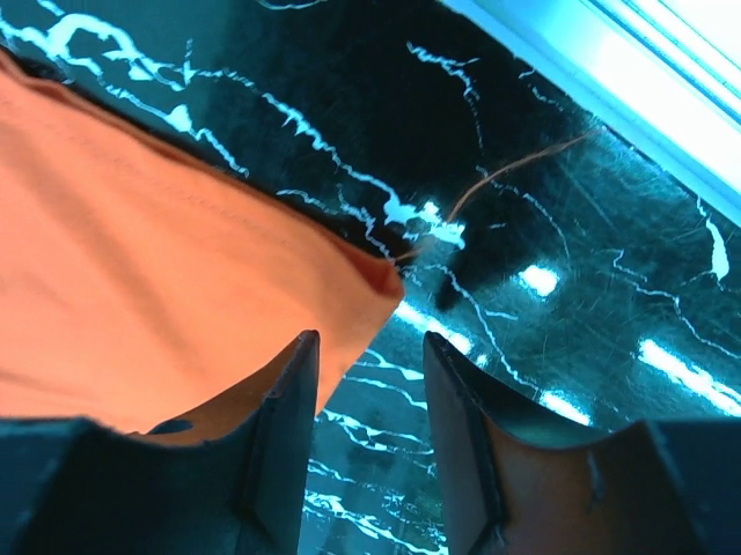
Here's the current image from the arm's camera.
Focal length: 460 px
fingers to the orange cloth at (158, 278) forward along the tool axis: 3.6 centimetres
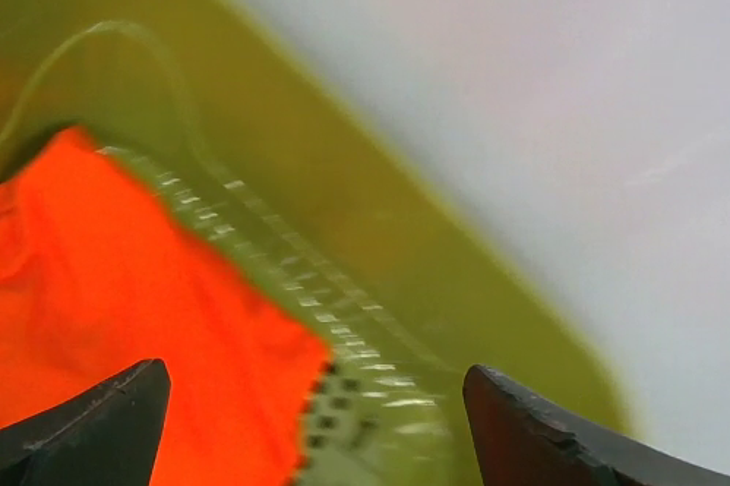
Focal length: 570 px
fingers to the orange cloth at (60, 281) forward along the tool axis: 12.5 centimetres
